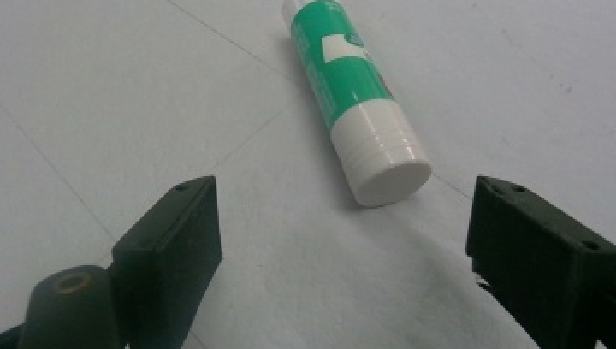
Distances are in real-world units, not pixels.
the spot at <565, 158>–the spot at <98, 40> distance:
0.209 meters.
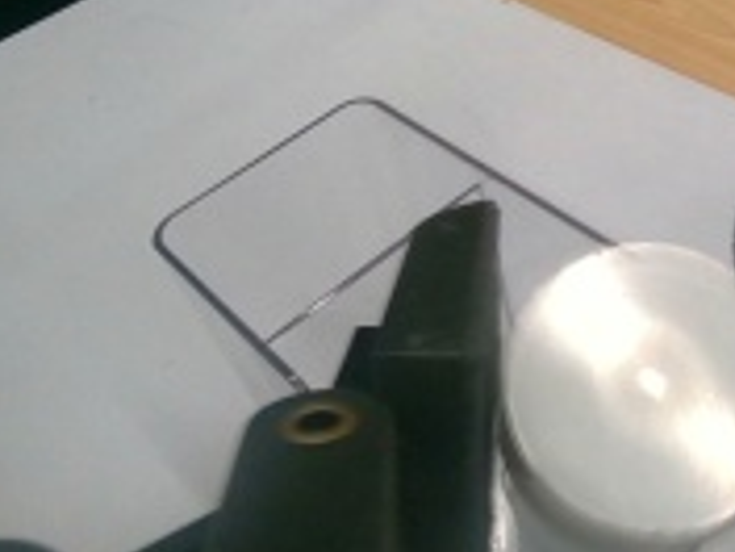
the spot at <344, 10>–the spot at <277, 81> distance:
0.058 meters.
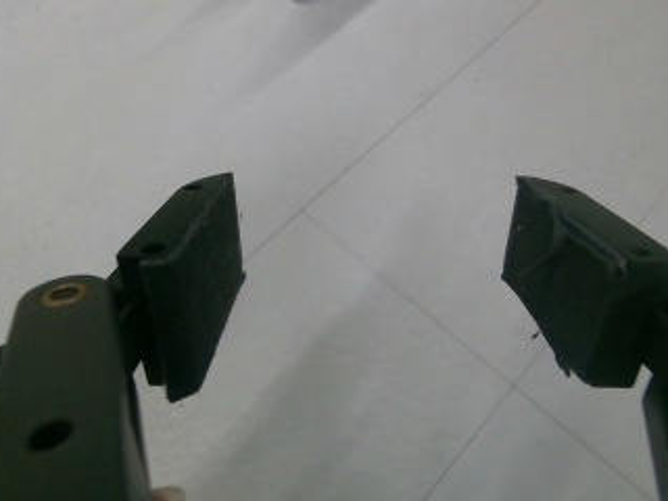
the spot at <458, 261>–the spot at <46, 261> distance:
0.150 meters.
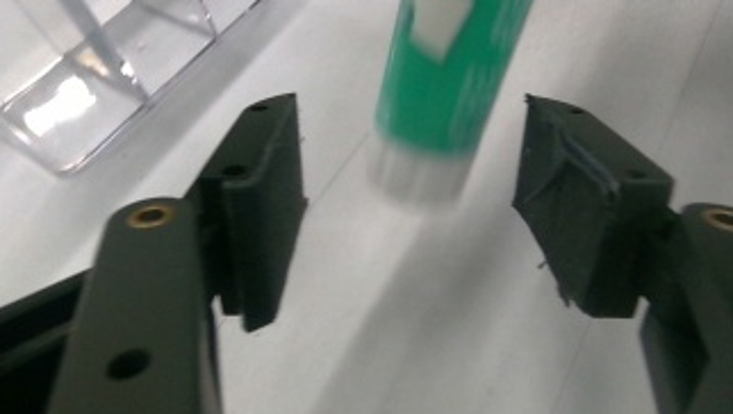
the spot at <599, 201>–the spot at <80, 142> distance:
0.178 meters.
